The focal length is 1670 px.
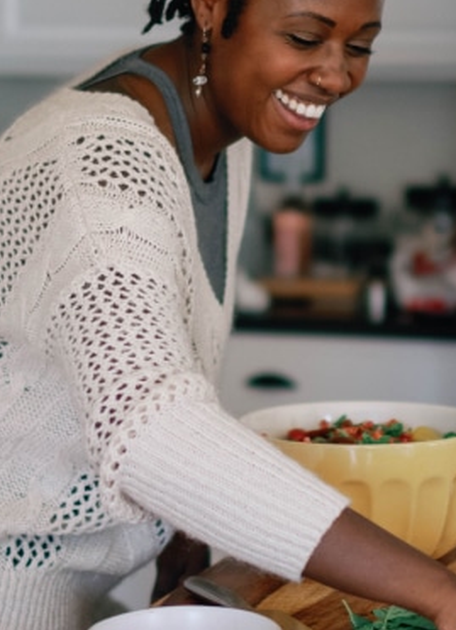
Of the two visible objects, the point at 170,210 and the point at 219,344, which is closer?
the point at 170,210

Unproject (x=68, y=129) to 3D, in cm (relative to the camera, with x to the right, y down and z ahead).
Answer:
(-14, -17, 150)

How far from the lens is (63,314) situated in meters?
1.39

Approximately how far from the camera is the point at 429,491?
1600 millimetres

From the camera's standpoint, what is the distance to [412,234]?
12.8 feet

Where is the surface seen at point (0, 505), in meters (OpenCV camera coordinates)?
(-0.22, 0.18, 1.62)

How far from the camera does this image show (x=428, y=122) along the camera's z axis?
13.2ft

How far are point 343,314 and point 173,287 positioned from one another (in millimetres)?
2337

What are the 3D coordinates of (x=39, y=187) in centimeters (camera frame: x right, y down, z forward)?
(-17, -11, 149)

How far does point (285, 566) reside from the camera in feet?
4.23

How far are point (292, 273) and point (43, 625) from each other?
2323 mm

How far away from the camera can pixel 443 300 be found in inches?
145

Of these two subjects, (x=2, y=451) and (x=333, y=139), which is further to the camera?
(x=333, y=139)

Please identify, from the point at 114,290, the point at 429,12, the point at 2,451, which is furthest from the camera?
the point at 429,12

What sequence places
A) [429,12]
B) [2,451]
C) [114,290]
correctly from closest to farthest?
1. [114,290]
2. [2,451]
3. [429,12]

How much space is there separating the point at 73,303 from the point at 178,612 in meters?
0.27

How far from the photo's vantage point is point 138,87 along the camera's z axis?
164 cm

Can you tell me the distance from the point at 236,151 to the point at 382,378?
1681 millimetres

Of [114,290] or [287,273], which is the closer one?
[114,290]

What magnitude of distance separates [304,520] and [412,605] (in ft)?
0.34

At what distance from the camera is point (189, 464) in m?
1.28

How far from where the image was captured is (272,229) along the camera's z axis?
404 centimetres

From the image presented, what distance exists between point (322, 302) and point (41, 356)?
7.54 feet
